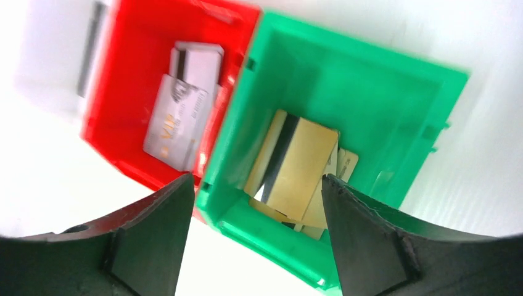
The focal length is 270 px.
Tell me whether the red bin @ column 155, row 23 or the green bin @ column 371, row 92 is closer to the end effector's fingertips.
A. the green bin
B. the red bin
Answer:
A
